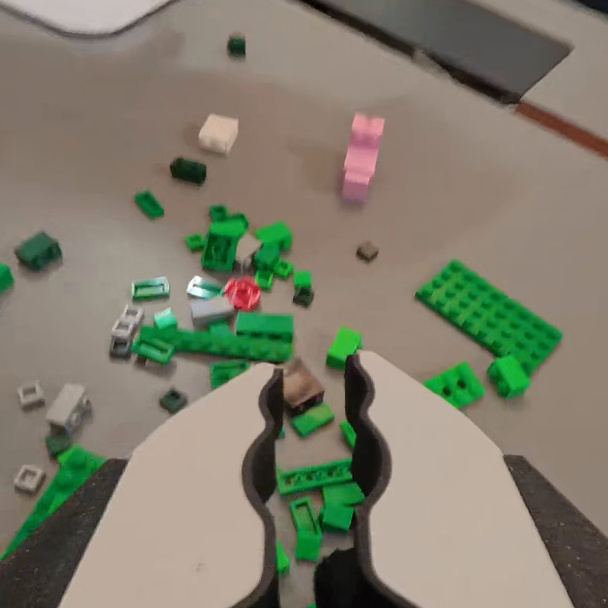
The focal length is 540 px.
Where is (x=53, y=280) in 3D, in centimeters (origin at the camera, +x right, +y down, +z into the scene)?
(-11.0, -0.7, 24.6)

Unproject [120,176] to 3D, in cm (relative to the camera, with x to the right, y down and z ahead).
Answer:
(-9.4, -6.1, 29.6)

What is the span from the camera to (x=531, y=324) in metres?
0.250

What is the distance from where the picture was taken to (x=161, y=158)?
0.309 meters

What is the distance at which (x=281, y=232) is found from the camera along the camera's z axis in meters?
0.268

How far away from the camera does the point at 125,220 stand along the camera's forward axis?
0.905 feet

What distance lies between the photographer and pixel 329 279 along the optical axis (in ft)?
0.859

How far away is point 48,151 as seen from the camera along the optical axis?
304 millimetres

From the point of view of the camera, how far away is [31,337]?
0.226 metres

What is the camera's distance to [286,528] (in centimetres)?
18.0

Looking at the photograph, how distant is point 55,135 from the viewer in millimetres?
313
